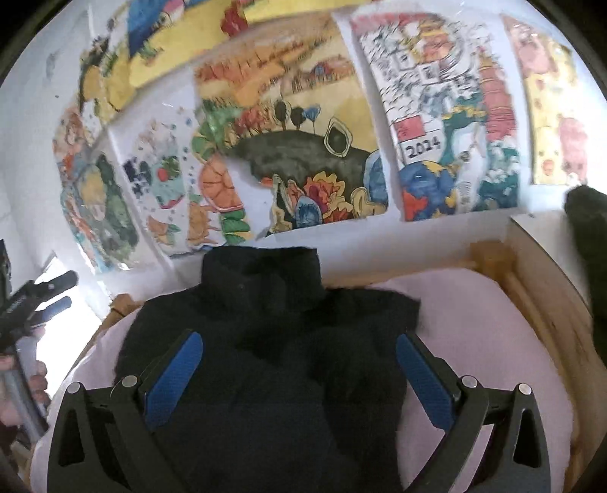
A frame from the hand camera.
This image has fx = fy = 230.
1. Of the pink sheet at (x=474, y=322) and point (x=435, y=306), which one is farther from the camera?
point (x=435, y=306)
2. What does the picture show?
A black cloth lies on pale pink bedding in front of your gripper, with colourful illustrated sheets on the white wall behind and part of another gripper-like device at the left.
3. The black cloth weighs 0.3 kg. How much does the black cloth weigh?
0.3 kg
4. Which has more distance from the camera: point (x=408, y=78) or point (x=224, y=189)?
point (x=224, y=189)
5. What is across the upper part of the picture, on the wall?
It is a row of colourful illustrated sheets.
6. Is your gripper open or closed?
It is open.
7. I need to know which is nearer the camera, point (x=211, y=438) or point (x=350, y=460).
point (x=350, y=460)
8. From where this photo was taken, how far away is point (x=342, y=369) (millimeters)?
251
